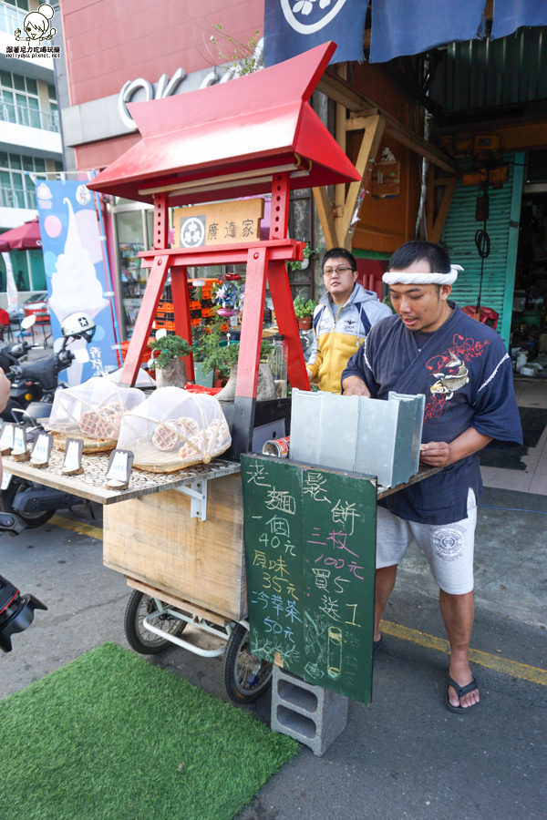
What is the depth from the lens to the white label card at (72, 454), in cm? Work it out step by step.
Edge pixels: (76, 439), (71, 475)
True size across the line of sight ≈ 13.4 cm
Apparent size = √((76 − 71)² + (475 − 439)²) = 36 px
Focal length ≈ 530 px
Distance from the camera = focal length × true size ÷ apparent size = 530 × 13.4 ÷ 36 = 197.3 cm
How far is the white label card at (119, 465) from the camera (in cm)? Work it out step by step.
Edge pixels: (123, 450), (115, 487)
True size across the line of sight ≈ 12.9 cm
Apparent size = √((123 − 115)² + (487 − 450)²) = 38 px
Distance from the camera = focal length × true size ÷ apparent size = 530 × 12.9 ÷ 38 = 179.9 cm
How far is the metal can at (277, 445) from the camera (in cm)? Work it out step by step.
Edge pixels: (262, 447), (289, 447)
True size across the line of sight ≈ 11.1 cm
Apparent size = 289 − 262 = 27 px
Distance from the camera = focal length × true size ÷ apparent size = 530 × 11.1 ÷ 27 = 217.9 cm
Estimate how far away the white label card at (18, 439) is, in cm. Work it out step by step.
Edge pixels: (19, 426), (16, 456)
True size across the line of sight ≈ 12.2 cm
Apparent size = √((19 − 16)² + (456 − 426)²) = 30 px
Distance from the camera = focal length × true size ÷ apparent size = 530 × 12.2 ÷ 30 = 215.5 cm
